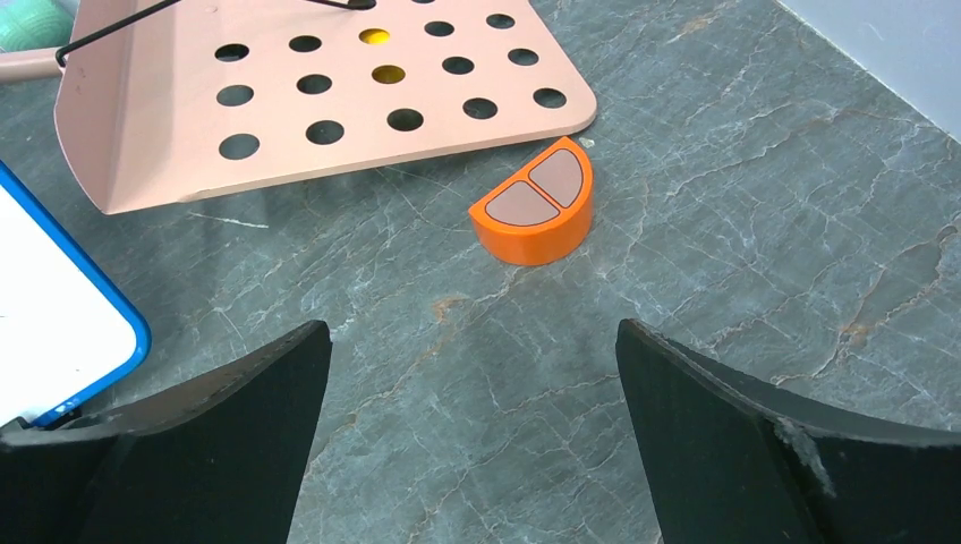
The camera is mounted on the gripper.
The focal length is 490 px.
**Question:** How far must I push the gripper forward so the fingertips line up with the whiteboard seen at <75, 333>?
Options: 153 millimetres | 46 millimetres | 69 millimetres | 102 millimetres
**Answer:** 46 millimetres

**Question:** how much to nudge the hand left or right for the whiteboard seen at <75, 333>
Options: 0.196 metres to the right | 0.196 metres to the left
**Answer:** 0.196 metres to the left

